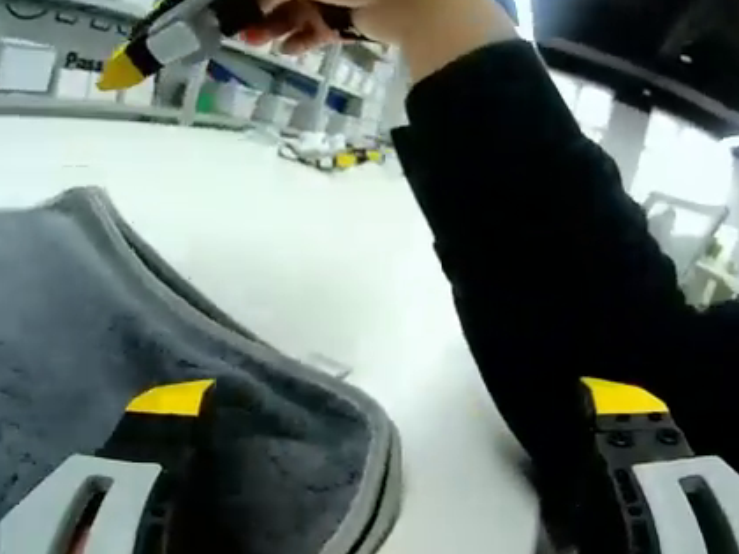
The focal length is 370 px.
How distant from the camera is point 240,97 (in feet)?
8.52

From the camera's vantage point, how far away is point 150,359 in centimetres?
15.5

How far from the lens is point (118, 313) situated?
167mm

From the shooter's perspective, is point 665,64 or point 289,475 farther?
point 665,64

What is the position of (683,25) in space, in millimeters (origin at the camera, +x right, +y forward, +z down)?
(3028, 1973, -2279)

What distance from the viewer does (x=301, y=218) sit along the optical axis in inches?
18.96

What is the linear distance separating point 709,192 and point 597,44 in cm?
260.4

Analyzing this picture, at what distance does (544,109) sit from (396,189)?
2.835 feet

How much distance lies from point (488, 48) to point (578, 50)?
516.7 cm

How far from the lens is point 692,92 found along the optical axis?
120.48 inches

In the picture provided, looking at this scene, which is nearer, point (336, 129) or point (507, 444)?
point (507, 444)

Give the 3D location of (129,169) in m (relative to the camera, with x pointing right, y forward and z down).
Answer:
(-0.359, 0.454, -0.143)

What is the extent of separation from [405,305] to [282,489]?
221mm

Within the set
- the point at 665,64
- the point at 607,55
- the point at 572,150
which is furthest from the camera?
the point at 607,55

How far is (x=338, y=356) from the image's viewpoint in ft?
0.77

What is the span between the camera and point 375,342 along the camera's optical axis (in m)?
0.26

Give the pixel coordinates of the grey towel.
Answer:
(16,382)

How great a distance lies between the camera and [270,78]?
11.286 feet
